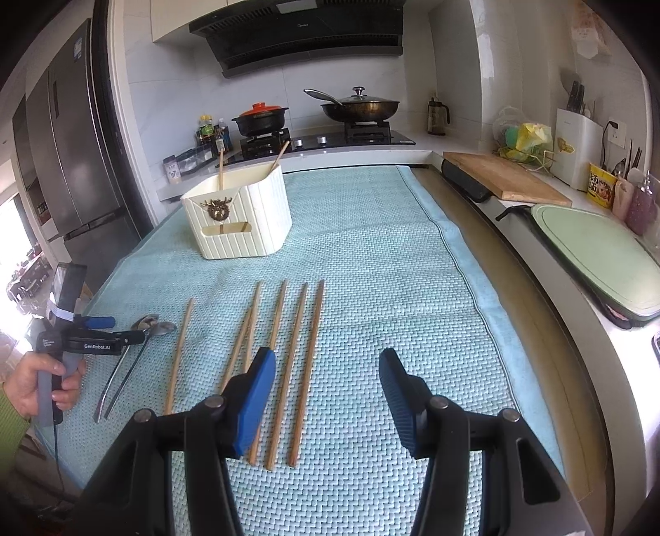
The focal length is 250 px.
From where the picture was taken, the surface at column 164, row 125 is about 78.2 cm away.
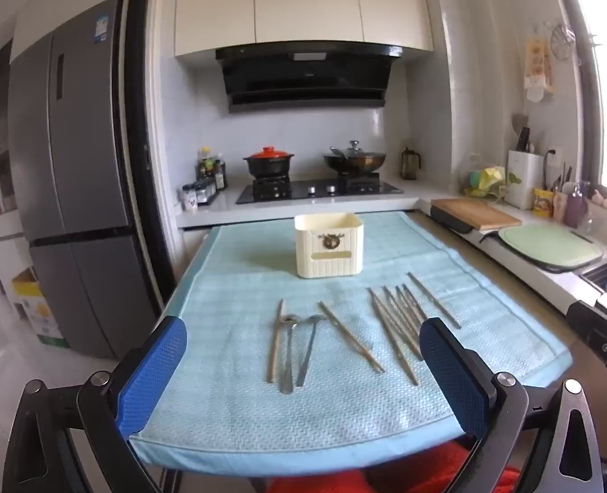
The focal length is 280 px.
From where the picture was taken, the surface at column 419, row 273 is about 67.0 cm away.
